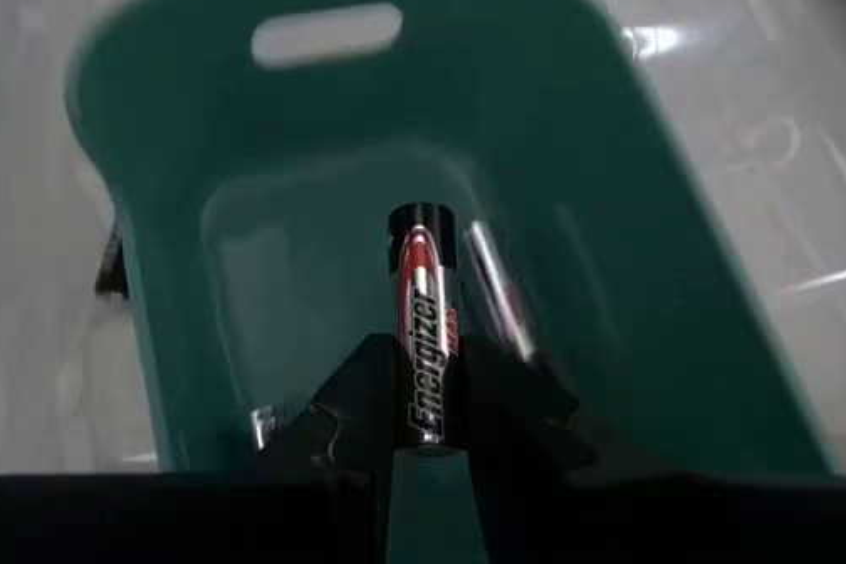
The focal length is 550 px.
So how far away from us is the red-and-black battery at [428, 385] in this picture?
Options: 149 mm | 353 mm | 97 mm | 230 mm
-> 97 mm
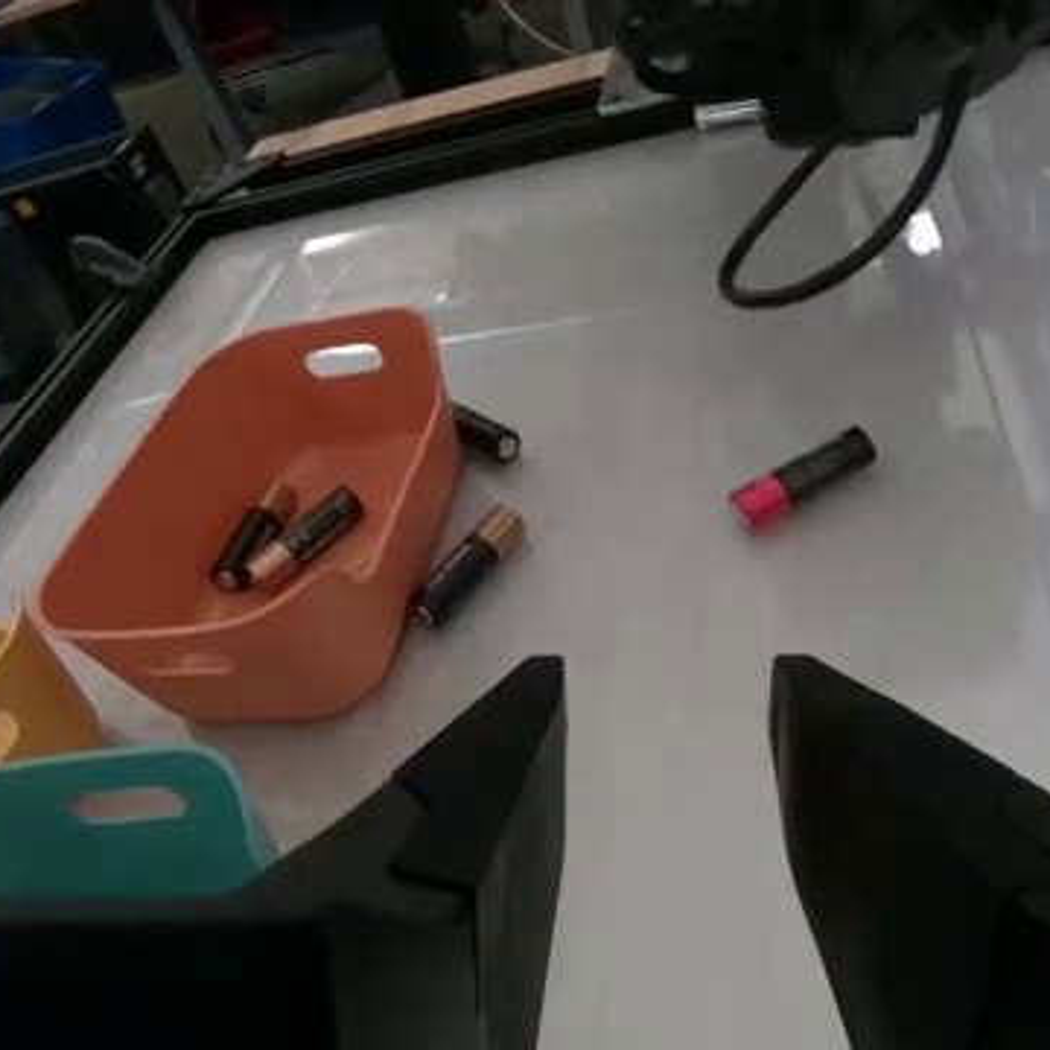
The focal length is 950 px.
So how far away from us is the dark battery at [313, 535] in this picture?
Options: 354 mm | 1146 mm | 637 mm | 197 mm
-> 354 mm
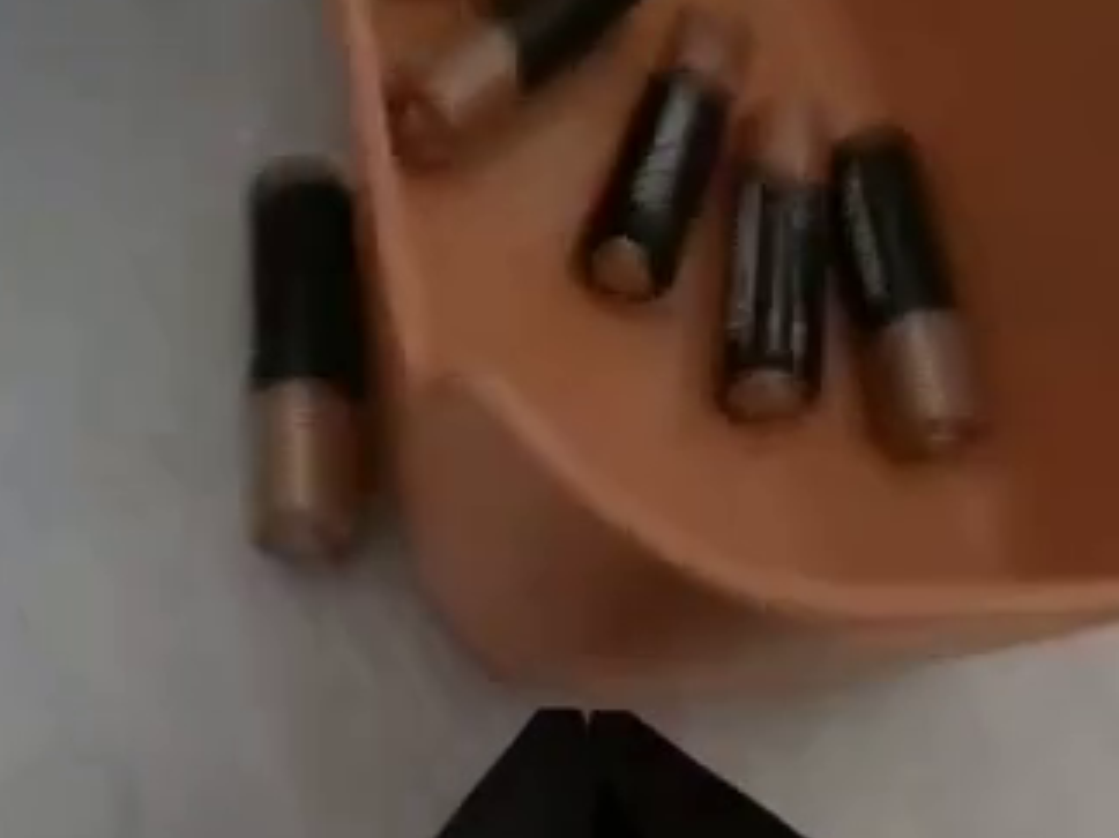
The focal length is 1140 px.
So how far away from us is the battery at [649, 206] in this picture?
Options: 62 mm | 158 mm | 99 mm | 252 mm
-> 158 mm
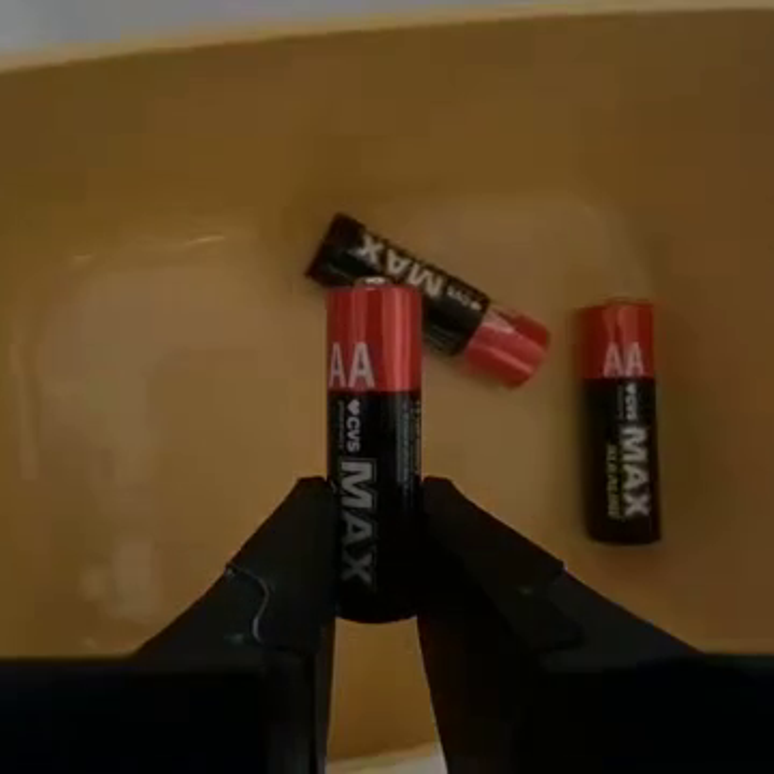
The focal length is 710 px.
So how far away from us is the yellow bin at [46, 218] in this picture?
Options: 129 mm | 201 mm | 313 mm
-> 129 mm
